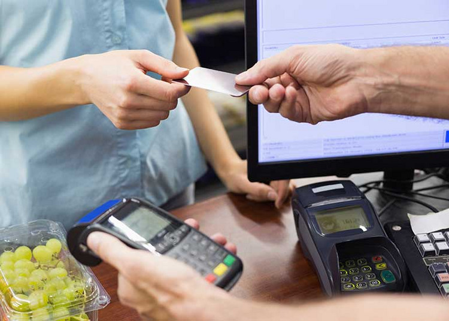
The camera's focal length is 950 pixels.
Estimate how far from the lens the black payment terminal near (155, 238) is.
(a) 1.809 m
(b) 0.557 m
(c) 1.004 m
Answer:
(c) 1.004 m
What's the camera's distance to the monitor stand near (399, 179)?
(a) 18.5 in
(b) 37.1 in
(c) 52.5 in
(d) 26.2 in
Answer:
(c) 52.5 in
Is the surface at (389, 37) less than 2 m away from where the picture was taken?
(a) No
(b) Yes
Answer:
(b) Yes
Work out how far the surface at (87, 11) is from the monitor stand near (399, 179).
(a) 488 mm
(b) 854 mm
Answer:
(a) 488 mm
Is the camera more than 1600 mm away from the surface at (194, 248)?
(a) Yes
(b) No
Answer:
(b) No
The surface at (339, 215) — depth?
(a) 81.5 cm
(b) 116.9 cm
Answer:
(b) 116.9 cm
